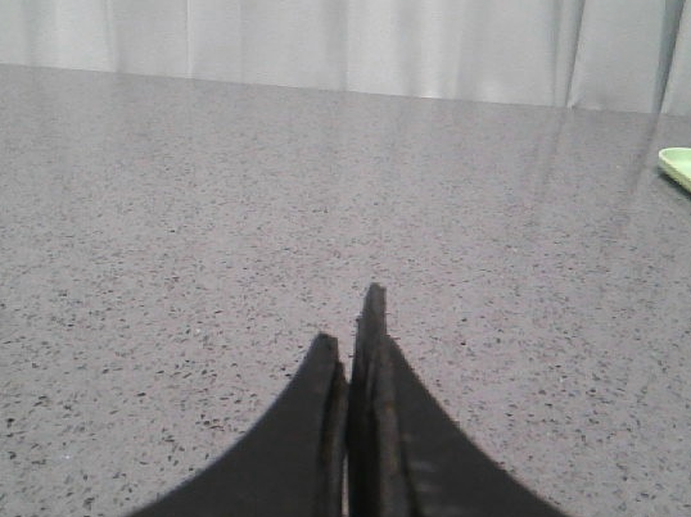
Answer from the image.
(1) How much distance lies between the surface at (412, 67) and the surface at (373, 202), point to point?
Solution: 0.355 m
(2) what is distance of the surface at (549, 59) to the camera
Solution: 0.707 m
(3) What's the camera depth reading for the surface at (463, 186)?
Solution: 0.459 m
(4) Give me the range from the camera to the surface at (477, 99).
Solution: 0.730 m
